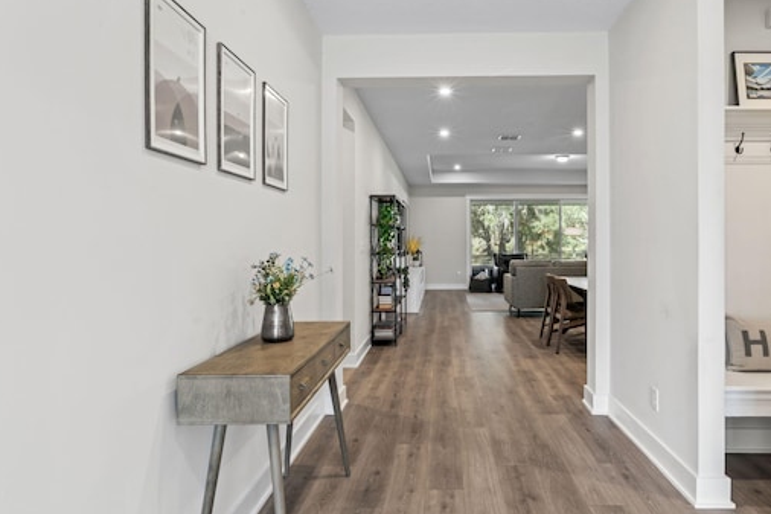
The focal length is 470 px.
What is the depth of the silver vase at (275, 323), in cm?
187.5
